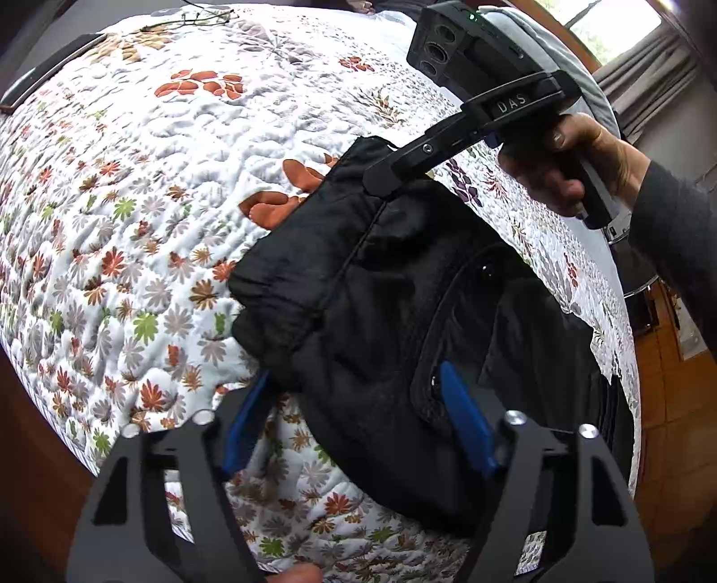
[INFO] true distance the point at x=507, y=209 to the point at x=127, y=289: 479 mm
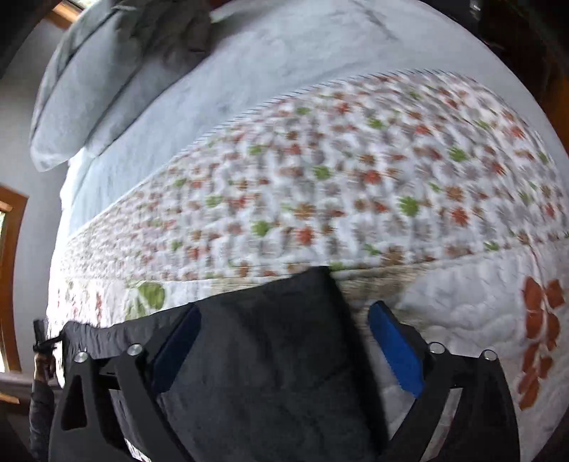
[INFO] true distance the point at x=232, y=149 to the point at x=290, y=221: 96 mm
